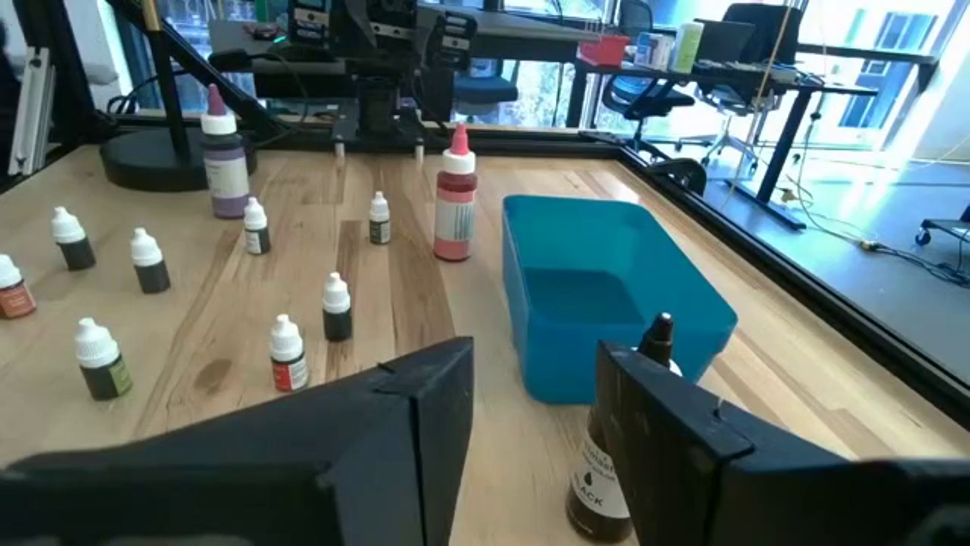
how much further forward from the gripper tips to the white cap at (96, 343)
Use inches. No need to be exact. 5
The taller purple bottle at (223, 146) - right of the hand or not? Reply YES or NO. NO
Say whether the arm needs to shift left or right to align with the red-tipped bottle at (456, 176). left
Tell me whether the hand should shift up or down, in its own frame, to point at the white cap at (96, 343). down
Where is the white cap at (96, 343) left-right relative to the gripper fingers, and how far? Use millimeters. left: 222
